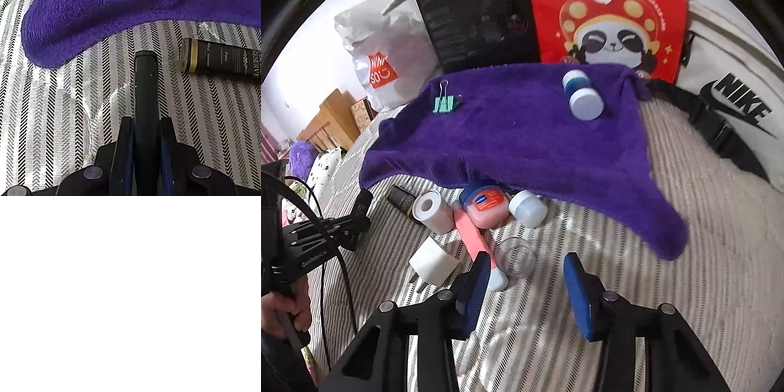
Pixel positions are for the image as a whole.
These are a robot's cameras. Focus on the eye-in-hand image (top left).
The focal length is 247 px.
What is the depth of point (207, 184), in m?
0.071
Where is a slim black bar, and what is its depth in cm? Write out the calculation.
Position in the image: (145, 88)
Edge pixels: (133, 137), (160, 137)
Span in pixels = 160 - 133 = 27 px
Real span ≈ 1.1 cm
Depth = focal length · real span / span in pixels = 247 · 1.1 / 27 = 10.1 cm
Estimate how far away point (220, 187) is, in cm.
6.9
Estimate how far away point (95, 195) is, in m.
0.072
